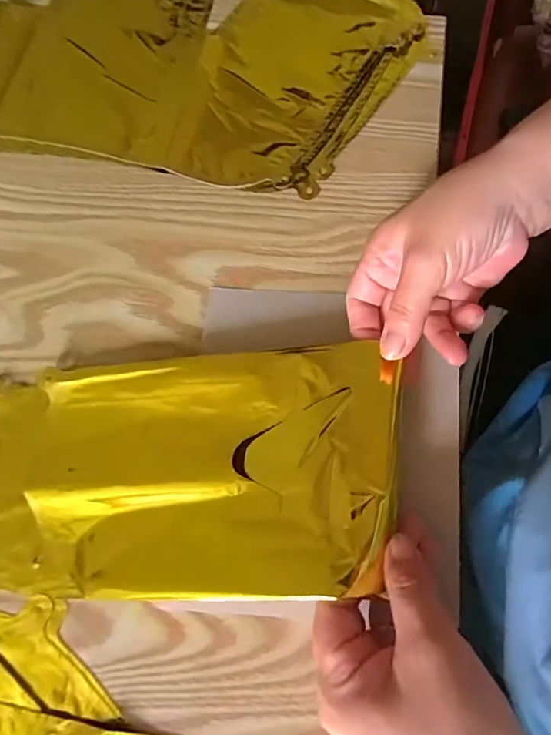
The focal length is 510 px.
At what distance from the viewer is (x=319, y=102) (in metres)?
0.378

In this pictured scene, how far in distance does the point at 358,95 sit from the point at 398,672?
0.373 metres

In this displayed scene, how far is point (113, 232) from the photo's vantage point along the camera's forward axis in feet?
1.255

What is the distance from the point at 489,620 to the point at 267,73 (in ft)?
1.457

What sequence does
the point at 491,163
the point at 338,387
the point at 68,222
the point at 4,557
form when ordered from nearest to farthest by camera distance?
the point at 491,163, the point at 338,387, the point at 4,557, the point at 68,222

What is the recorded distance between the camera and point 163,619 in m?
0.300

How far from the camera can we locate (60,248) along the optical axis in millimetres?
387

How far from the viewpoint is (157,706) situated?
28.8 centimetres

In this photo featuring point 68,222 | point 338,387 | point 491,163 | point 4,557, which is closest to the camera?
point 491,163

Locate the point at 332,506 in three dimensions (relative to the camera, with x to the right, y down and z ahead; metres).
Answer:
(0.033, 0.069, 0.257)

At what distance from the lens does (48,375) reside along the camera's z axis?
34.6 centimetres

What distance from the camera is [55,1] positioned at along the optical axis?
1.478 ft

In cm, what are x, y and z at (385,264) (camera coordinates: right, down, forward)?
(6.6, -5.9, 27.7)

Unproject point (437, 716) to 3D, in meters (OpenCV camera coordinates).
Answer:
(0.063, 0.129, 0.184)

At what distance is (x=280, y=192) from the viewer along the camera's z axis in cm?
36.4

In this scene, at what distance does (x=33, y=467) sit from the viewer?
1.108 ft

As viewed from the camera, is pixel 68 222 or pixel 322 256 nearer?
pixel 322 256

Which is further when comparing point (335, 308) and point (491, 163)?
point (335, 308)

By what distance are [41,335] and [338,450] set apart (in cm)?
21.6

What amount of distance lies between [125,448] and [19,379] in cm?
9.1

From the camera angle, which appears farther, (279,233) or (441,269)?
(279,233)

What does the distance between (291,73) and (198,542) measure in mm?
342

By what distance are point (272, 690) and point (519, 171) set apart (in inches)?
11.62
